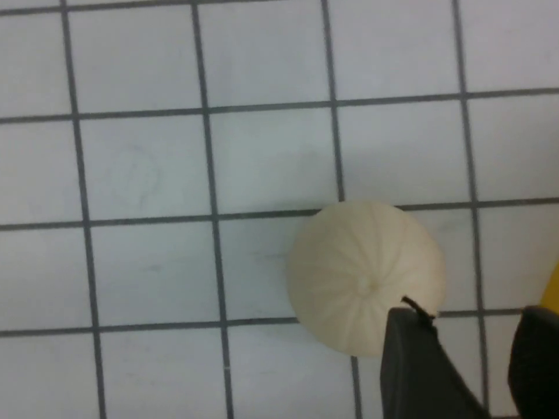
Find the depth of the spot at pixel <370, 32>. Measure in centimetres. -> 19.6 cm
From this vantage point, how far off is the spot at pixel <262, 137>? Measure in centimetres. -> 19.4 cm
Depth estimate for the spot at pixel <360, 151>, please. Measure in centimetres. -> 19.5 cm
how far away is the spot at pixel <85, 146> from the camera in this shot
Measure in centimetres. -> 19.2 cm
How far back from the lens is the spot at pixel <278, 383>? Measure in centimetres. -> 19.3 cm
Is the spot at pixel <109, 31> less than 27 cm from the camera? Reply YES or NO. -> YES
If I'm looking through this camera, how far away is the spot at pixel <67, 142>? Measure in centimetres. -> 19.2 cm
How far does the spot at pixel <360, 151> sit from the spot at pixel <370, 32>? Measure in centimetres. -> 4.4 cm
